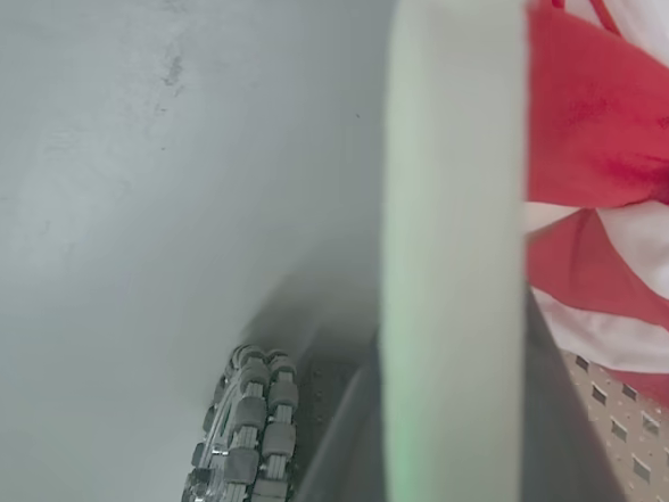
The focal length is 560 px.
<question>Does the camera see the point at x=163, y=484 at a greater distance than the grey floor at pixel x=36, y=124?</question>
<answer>yes</answer>
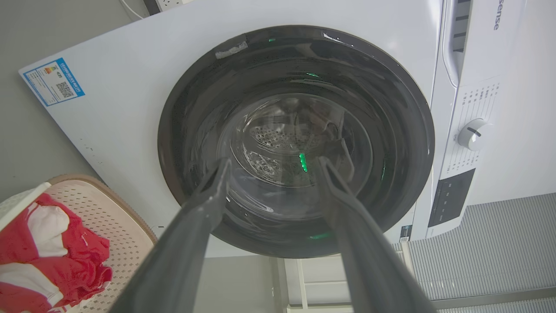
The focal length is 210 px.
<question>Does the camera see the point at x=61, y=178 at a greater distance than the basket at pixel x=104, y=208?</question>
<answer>no</answer>
